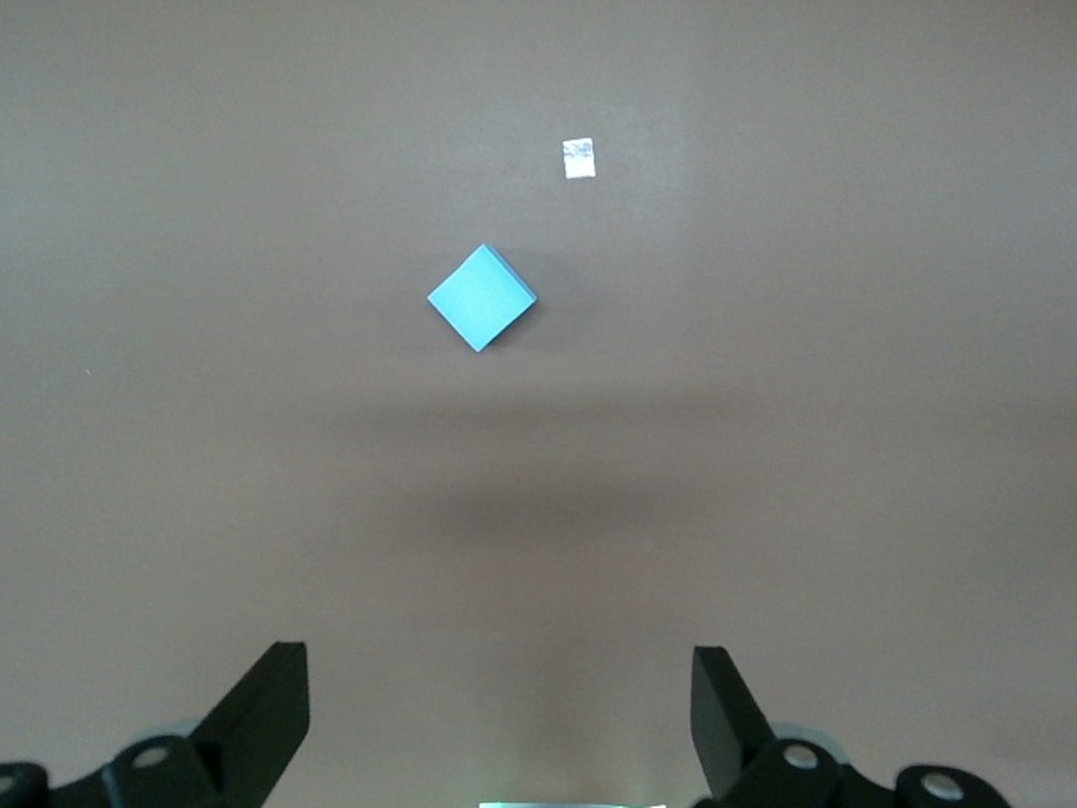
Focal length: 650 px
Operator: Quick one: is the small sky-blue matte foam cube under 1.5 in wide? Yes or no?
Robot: no
